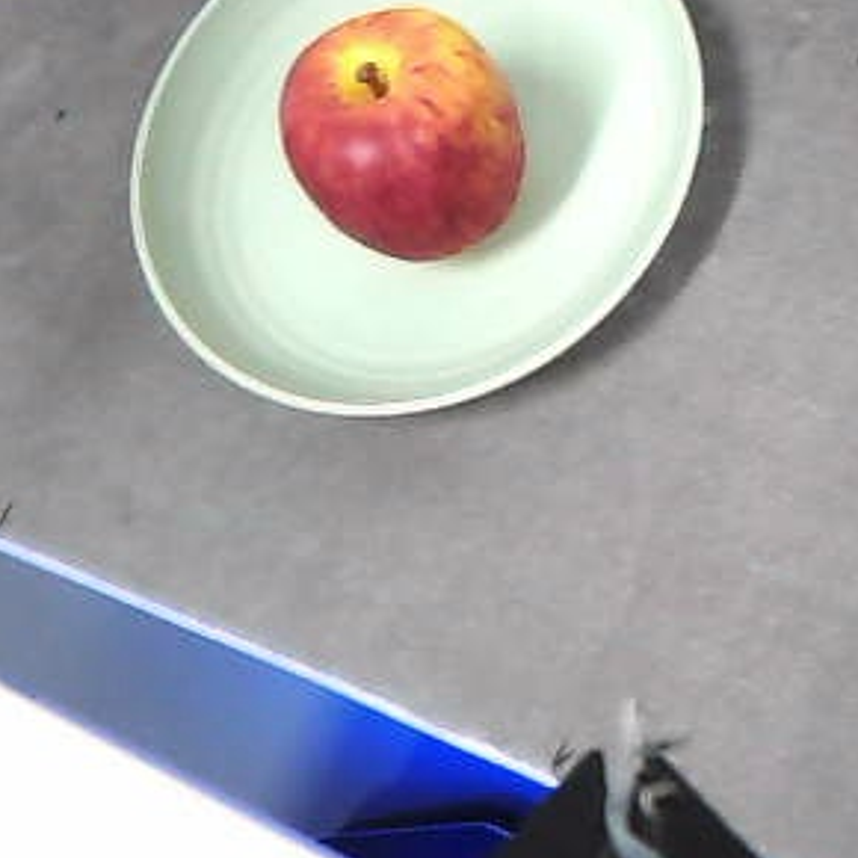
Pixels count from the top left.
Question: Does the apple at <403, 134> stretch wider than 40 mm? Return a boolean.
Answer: true

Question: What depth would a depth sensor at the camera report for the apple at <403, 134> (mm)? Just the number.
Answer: 393

